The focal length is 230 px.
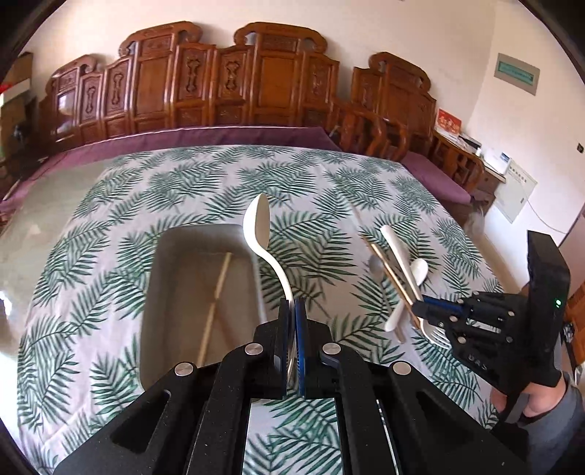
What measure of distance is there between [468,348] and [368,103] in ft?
4.637

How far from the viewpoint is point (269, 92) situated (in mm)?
989

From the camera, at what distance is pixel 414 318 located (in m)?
0.274

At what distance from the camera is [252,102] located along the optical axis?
1.002 m

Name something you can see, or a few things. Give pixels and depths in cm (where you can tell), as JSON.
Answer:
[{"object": "thin wooden stick", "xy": [216, 296], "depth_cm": 25.9}, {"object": "cream spoon", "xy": [258, 227]}]

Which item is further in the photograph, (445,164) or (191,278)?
(445,164)

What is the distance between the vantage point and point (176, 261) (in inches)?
10.62

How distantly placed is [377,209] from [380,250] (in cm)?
13.4

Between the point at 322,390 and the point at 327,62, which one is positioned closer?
the point at 322,390

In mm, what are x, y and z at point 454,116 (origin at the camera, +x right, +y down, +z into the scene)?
(1254, -1020, 1167)

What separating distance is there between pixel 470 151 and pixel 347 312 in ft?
5.470

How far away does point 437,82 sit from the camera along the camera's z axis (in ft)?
3.377

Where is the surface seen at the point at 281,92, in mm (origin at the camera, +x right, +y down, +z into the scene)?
(-58, -842, 1001)

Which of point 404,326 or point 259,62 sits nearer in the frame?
point 404,326

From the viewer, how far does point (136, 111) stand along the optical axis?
850 mm

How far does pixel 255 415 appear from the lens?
0.567 ft

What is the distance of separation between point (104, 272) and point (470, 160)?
1.640m

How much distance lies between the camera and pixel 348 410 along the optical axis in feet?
0.164
